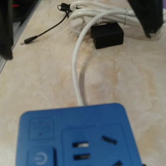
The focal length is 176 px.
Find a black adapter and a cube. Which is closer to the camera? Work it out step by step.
Black adapter: at (107, 34), depth ≈ 27.7 cm
Cube: at (77, 138), depth ≈ 8.1 cm
Compare the depths: 8.1 < 27.7
Closer to the camera: cube
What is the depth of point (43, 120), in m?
0.088
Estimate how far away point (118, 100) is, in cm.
22.3
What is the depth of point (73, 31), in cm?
30.2
